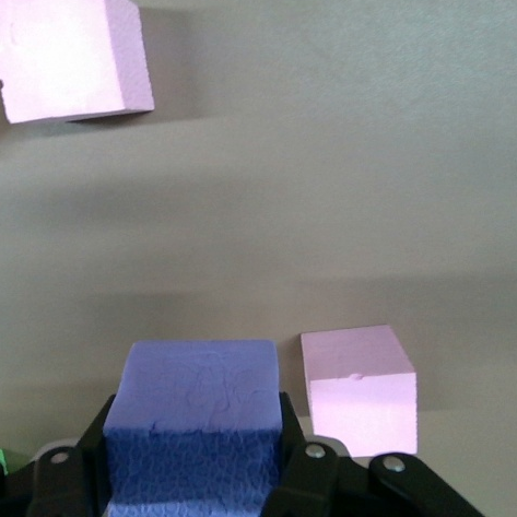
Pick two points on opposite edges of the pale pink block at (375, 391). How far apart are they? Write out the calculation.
Actual size ≈ 6.4 cm
Edge pixels: (307, 398), (417, 387)
Apparent size = √((417 - 307)² + (398 - 387)²) = 111 px
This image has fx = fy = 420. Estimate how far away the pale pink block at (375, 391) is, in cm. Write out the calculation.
Depth = focal length · actual size / apparent size = 420 · 6.4 / 111 = 24.2 cm
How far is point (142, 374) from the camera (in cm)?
15.3
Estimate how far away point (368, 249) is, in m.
0.282
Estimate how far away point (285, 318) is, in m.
0.304
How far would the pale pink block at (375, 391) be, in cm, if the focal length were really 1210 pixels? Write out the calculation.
Depth = focal length · actual size / apparent size = 1210 · 6.4 / 111 = 69.8 cm
